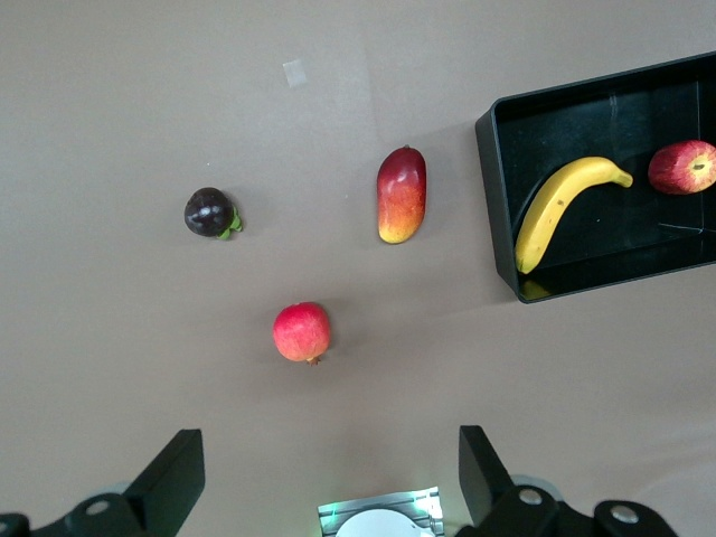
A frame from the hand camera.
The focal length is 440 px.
Would it be wrong to deny that the red fruit at (302, 327) is to the right of the banana, from the camera's perspective?
=> no
Starting at the red apple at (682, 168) in the picture, which horizontal direction leads toward the red fruit at (302, 327), left or right?
=> left
Sorting the image centre and the banana by x descending, which comes first, the object or the centre?
=> the object
